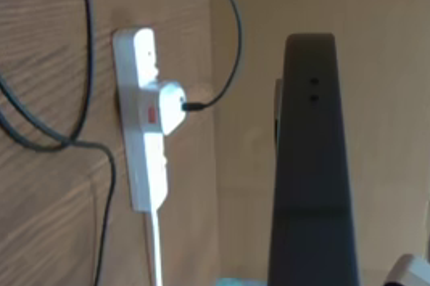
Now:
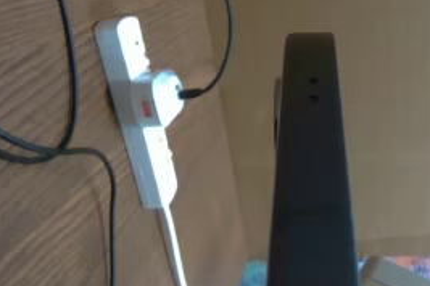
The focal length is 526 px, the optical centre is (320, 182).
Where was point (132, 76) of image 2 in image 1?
[142, 83]
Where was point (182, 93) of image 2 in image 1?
[185, 106]
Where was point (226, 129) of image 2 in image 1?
[215, 146]
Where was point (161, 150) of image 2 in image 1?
[157, 156]
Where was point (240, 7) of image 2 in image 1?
[244, 32]
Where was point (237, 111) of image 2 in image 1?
[228, 130]
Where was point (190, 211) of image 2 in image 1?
[174, 220]
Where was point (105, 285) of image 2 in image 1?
[90, 277]
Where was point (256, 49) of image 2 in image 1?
[254, 73]
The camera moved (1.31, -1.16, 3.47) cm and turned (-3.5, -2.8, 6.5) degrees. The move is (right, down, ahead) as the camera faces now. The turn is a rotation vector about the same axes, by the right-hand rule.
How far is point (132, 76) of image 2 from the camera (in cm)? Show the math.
In image 1: (142, 83)
Lens distortion: small
Corrected for the turn = (142, 83) rotated by (3.5, 2.8, -6.5) degrees = (156, 71)
Parallax in x = 156 - 132 = 24 px
Pixels from centre = 156 - 320 = -164 px
Depth = (focal length * move right - pixels from centre * move ahead) / parallax = (526 * 1.31 - (-164) * 3.47) / 24 = (689.06 - (-569.08)) / 24 = 1258.14 / 24 = 52.4 cm
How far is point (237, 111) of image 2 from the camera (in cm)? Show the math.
In image 1: (228, 130)
Lens distortion: small
Corrected for the turn = (228, 130) rotated by (3.5, 2.8, -6.5) degrees = (247, 107)
Parallax in x = 247 - 237 = 10 px
Pixels from centre = 247 - 320 = -73 px
Depth = (focal length * move right - pixels from centre * move ahead) / parallax = (526 * 1.31 - (-73) * 3.47) / 10 = (689.06 - (-253.31)) / 10 = 942.37 / 10 = 94.2 cm
